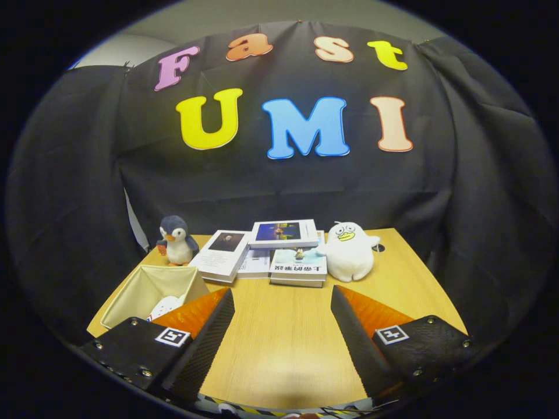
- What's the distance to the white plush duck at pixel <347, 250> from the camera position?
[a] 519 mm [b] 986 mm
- [a] 519 mm
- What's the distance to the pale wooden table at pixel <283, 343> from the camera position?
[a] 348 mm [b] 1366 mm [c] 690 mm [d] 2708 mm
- [a] 348 mm
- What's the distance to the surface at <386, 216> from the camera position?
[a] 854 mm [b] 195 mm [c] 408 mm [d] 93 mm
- [a] 854 mm
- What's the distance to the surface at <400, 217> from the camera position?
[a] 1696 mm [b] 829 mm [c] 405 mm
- [b] 829 mm
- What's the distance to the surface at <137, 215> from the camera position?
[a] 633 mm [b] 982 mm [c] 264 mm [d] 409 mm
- [b] 982 mm
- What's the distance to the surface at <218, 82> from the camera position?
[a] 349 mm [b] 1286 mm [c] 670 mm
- [c] 670 mm
